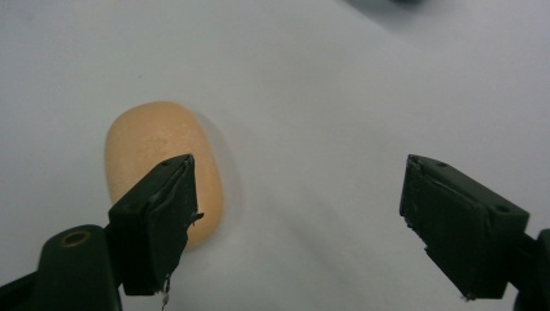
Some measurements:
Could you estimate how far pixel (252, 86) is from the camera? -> 20.3 cm.
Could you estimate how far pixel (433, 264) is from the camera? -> 16.2 cm.
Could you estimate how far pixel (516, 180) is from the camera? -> 18.5 cm.
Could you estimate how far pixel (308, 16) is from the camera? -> 23.4 cm.
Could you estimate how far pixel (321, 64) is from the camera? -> 21.5 cm.
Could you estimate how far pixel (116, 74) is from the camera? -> 20.1 cm.
